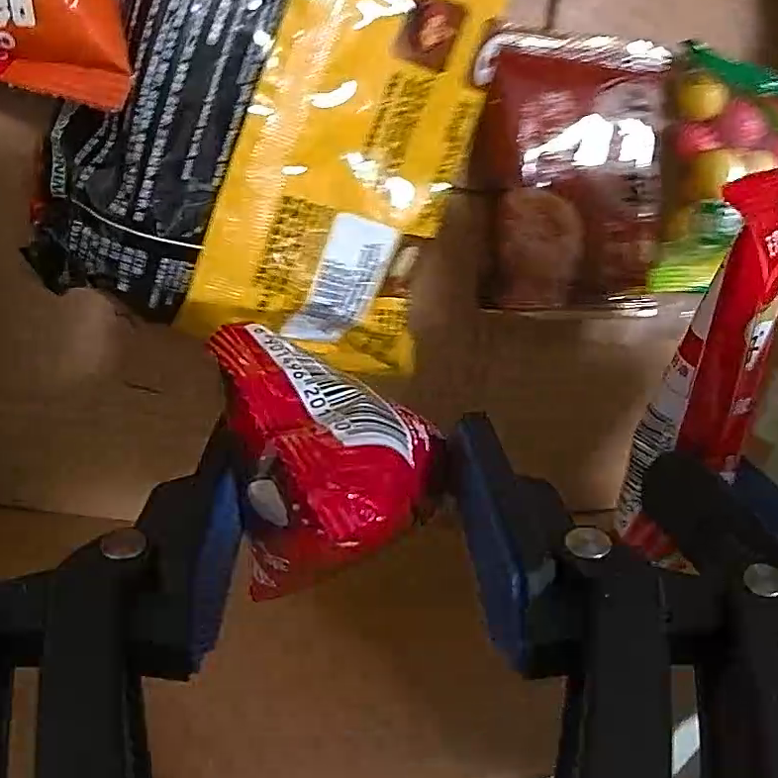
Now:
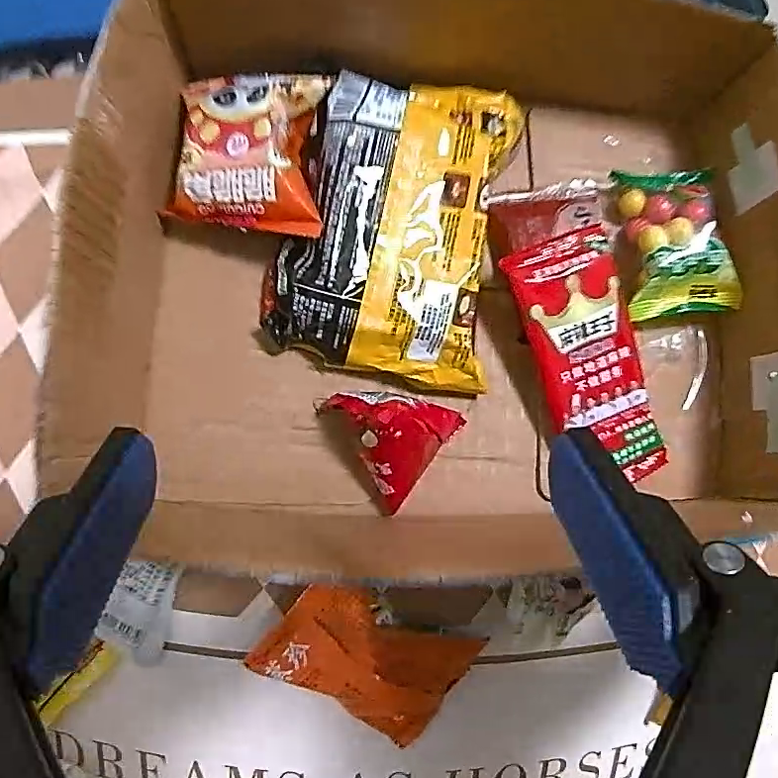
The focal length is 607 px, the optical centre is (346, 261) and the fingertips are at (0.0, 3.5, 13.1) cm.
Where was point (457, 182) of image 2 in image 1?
[439, 16]
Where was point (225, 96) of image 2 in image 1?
out of view
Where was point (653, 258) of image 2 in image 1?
[714, 209]
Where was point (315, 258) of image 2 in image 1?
[114, 151]
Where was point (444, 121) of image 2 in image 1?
out of view
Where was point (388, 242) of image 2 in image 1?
[273, 118]
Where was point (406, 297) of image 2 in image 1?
[291, 252]
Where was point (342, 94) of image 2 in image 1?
out of view
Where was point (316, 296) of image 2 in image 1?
[112, 233]
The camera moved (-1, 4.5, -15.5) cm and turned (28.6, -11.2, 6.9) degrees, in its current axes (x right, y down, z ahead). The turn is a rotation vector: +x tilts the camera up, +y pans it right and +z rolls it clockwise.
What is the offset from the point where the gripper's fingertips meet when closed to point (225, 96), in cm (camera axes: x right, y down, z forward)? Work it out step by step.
Match in image 1: out of view, so can't triangulate
Depth by eye ≈ 28.6 cm
Right of the camera ≈ -5.9 cm
Down from the camera ≈ -8.1 cm
From the fingertips = (right, down, depth) - fingertips = (-5.9, -8.1, 28.6) - (0.0, 3.5, 13.1) = (-5.9, -11.6, 15.5) cm
If I closed now, would that point be between the fingertips? no
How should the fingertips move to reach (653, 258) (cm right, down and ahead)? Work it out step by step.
Match in image 1: (714, 209)
Lens distortion: significant, but it mostly cancels in the depth
Corrected for the turn = (714, 209) rotated by (-28.6, 11.2, -6.9) degrees = (948, 479)
Parallax in x = 948 - 653 = 295 px
Pixels from centre = 948 - 346 = 602 px
Depth = (focal length · move right - pixels from centre · move ahead) / parallax = (607 · (-1) - 602 · (-15.5)) / 295 = (-607 - (-9331)) / 295 = 8724 / 295 = 29.6 cm
Right of the camera ≈ 16.5 cm
Down from the camera ≈ -0.1 cm
From the fingertips = (right, down, depth) - fingertips = (16.5, -0.1, 29.6) - (0.0, 3.5, 13.1) = (16.5, -3.6, 16.5) cm
If I closed now, would that point be between the fingertips? no
